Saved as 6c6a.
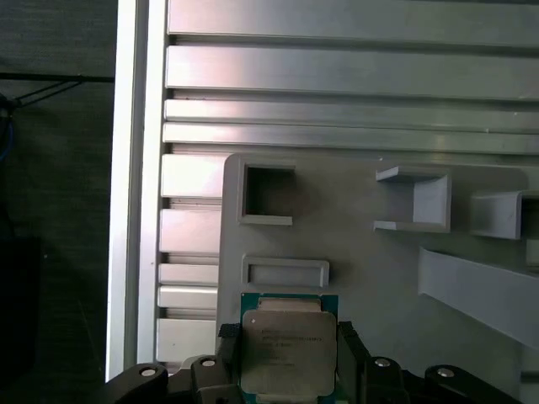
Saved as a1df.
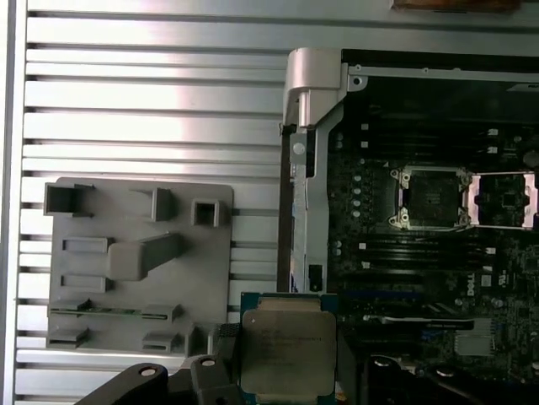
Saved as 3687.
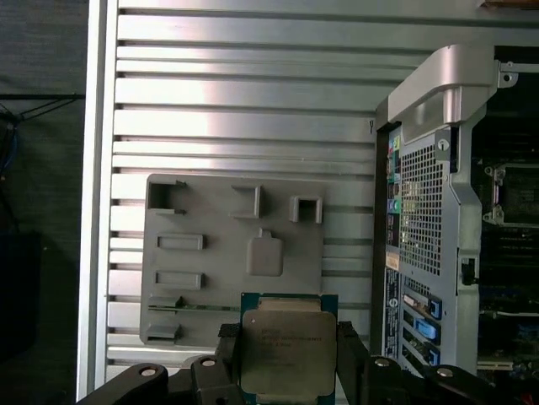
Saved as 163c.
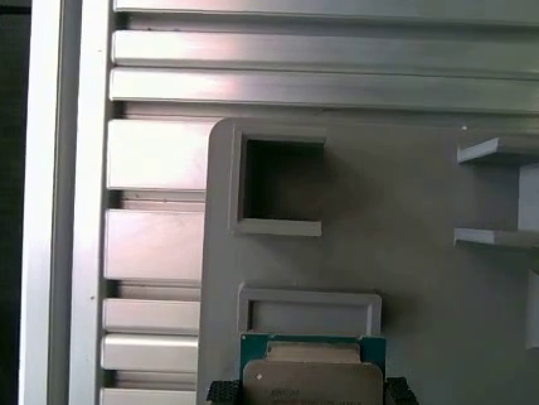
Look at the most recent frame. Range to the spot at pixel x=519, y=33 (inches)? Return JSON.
{"estimate_in": 8.7}

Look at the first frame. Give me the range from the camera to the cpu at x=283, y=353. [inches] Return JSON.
{"estimate_in": 5.9}

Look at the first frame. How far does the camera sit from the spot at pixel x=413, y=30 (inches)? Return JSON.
{"estimate_in": 9.6}

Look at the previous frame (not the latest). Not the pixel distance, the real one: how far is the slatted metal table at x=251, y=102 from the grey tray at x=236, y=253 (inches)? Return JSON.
{"estimate_in": 7.4}

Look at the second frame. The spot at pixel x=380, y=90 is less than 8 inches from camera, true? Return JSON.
{"estimate": false}

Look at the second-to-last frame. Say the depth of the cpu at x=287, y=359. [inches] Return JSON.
{"estimate_in": 5.9}

